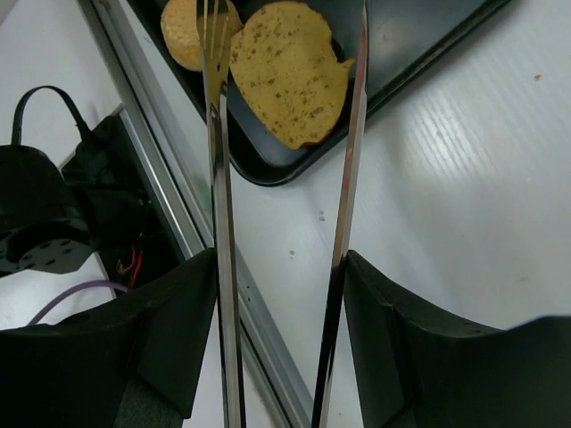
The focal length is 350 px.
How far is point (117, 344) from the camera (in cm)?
6.6
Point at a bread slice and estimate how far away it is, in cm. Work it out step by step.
Pixel: (288, 75)
Edge pixels: (248, 105), (331, 46)
Size in pixels = sqrt((331 - 248)**2 + (105 - 46)**2) = 102 px
Physical size ~ 7.4 cm
Distance from the camera = focal length * physical size / size in pixels = 350 * 7.4 / 102 = 25.4 cm
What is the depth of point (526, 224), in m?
0.219
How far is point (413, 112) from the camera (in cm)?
24.3
